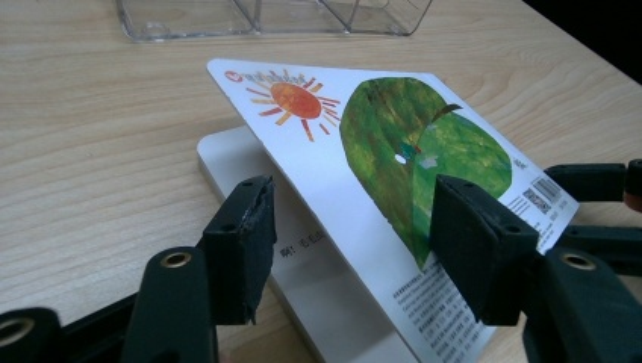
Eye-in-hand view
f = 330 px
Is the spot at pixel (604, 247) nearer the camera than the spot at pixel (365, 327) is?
no
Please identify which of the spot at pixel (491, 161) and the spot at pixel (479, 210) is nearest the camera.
Pretty sure it's the spot at pixel (479, 210).
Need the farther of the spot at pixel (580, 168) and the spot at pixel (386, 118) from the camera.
My answer is the spot at pixel (580, 168).
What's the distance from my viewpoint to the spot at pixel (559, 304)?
Looks like 6 centimeters.
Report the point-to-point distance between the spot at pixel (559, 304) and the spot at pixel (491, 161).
My estimate is 14 centimeters.
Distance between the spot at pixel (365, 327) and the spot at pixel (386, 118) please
I get 10 centimeters.
